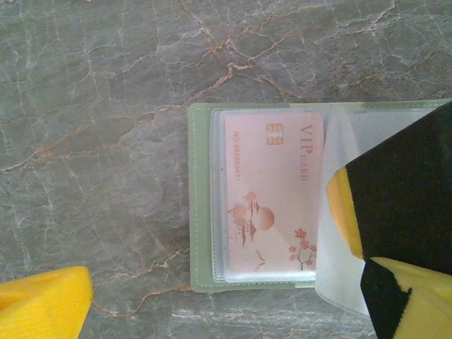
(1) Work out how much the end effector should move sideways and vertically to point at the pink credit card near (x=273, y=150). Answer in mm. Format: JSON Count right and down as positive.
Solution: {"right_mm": 26, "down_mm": -15}
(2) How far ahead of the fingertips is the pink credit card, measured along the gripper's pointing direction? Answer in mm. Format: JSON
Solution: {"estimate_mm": 74}
